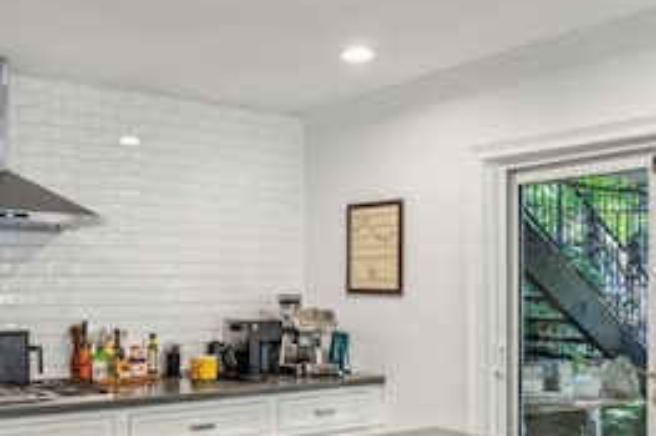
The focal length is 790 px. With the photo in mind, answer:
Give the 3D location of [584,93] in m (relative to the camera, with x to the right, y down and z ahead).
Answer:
(1.01, -0.50, 3.56)

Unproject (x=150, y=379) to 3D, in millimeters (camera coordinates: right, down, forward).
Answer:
(-889, 814, 3859)

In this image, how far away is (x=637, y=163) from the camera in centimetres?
350

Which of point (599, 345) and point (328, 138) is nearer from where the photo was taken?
point (599, 345)

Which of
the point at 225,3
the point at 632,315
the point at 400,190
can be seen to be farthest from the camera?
the point at 400,190

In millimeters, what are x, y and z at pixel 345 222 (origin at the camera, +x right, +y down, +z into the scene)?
(71, 32, 4545)

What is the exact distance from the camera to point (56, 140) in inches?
148

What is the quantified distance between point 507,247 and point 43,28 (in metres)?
2.31

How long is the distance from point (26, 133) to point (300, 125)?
1.75 metres

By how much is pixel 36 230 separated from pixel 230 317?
4.16ft

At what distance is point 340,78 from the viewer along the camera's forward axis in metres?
4.08

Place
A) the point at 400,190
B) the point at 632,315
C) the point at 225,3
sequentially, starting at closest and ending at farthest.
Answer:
the point at 225,3 → the point at 632,315 → the point at 400,190

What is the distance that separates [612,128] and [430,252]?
1035mm

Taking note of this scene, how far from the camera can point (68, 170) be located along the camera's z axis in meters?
3.79

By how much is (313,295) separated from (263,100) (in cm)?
118

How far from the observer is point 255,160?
4.63m

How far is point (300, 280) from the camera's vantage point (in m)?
4.80

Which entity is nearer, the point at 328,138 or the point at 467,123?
the point at 467,123

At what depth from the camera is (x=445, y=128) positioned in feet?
13.4

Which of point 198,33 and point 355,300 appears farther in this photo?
point 355,300

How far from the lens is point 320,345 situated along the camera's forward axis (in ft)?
14.4

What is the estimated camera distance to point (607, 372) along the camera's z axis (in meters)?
3.58

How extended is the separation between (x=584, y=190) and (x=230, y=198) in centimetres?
179
